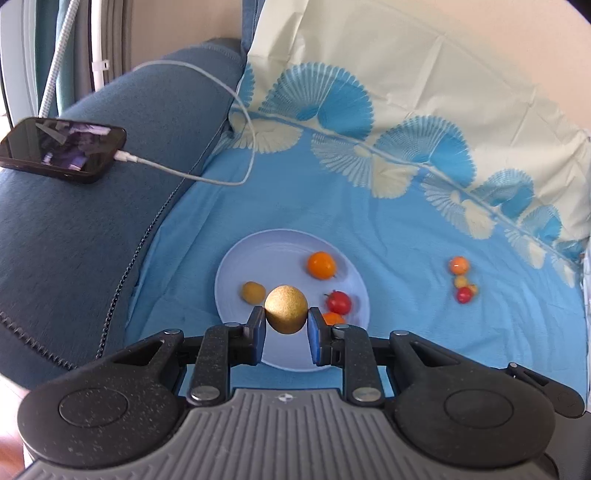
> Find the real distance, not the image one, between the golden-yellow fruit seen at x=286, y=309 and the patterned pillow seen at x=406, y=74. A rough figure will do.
The distance from the golden-yellow fruit seen at x=286, y=309 to the patterned pillow seen at x=406, y=74 is 58 cm.
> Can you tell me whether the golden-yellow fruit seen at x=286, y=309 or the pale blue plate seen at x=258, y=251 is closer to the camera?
Looking at the golden-yellow fruit seen at x=286, y=309 and the pale blue plate seen at x=258, y=251, the camera sits closer to the golden-yellow fruit.
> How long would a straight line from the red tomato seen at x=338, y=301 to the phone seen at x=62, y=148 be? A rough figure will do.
The distance separating the red tomato seen at x=338, y=301 and the phone seen at x=62, y=148 is roughly 35 cm.
